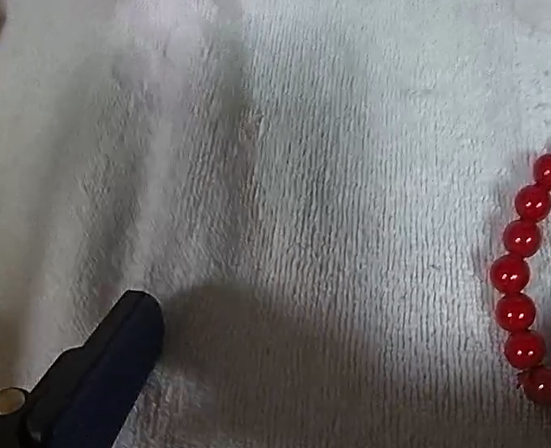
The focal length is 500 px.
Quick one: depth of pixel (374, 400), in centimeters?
10.7 cm
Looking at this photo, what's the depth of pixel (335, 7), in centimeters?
14.4 cm
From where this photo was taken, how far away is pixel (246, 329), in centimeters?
11.9 cm
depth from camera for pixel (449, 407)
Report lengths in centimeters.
10.2 cm
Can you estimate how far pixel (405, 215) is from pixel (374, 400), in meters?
0.046 m
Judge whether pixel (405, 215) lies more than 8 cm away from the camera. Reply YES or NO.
YES
